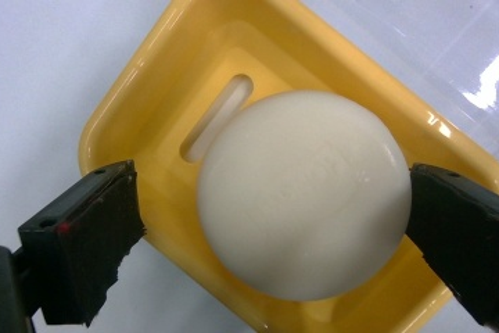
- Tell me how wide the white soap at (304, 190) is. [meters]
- 0.058 meters
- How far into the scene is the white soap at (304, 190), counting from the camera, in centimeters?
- 8.4 centimeters
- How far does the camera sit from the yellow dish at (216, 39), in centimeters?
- 11.4 centimeters
